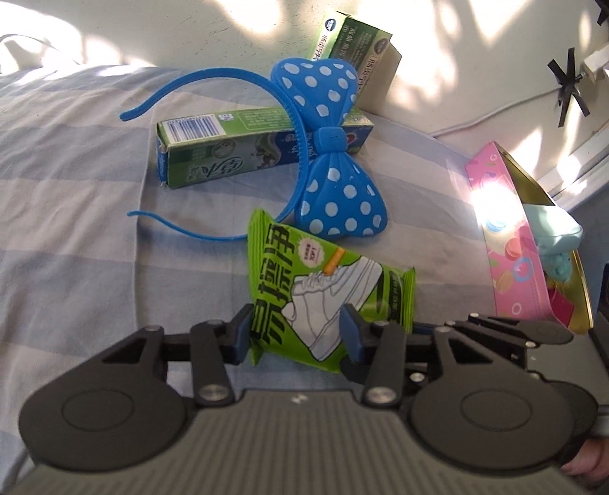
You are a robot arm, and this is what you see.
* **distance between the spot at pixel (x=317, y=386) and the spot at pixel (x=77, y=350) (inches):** 5.8
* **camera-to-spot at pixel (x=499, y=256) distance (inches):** 11.2
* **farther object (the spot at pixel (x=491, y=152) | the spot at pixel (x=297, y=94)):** spot at pixel (x=491, y=152)
